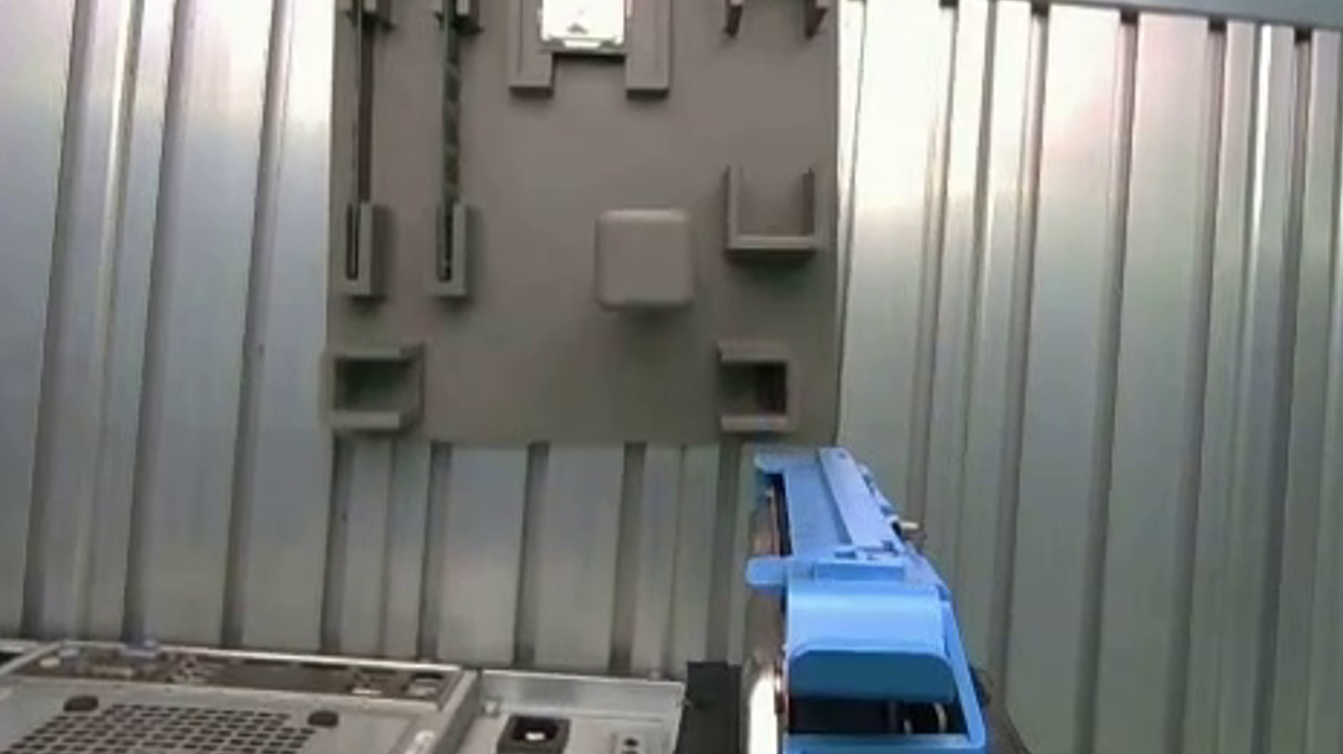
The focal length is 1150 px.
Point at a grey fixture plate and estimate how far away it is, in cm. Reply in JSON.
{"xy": [593, 180], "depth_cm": 46.3}
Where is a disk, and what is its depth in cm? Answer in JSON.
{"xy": [850, 671], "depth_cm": 11.4}
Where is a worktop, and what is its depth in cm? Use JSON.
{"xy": [1226, 325], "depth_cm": 48.1}
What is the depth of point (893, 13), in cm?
48.0
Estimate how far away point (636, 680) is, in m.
0.464
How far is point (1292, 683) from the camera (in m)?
0.477
